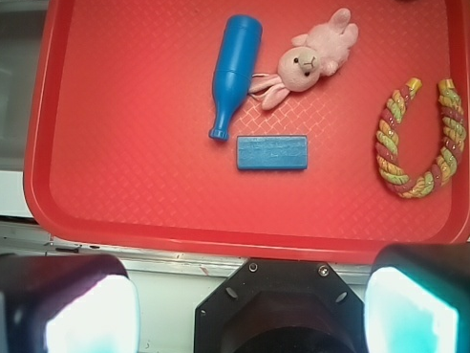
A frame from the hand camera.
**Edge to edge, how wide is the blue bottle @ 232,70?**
3 centimetres or so.

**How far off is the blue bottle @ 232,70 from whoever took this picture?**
The depth is 26 centimetres.

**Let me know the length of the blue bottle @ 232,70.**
Around 11 centimetres, longest side.

